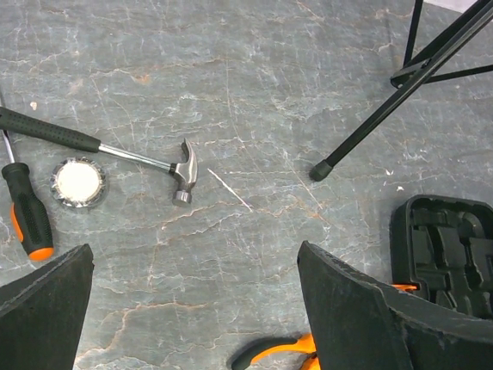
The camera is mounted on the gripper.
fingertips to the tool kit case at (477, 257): 439mm
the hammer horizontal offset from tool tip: left: 182mm
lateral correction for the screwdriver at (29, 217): left: 151mm
